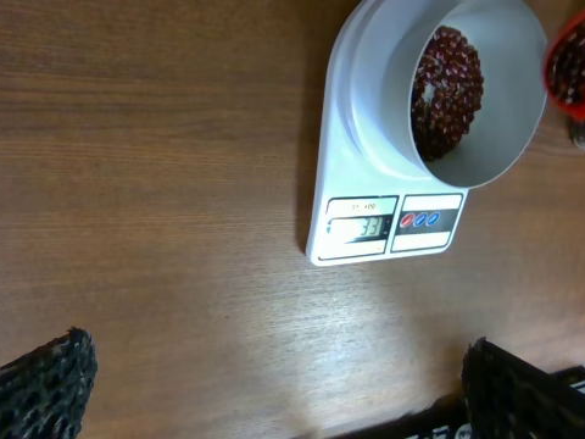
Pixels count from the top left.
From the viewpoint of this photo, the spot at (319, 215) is 30.5 cm away.
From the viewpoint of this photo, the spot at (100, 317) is 27.9 cm away.
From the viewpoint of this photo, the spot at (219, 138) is 27.7 cm away.
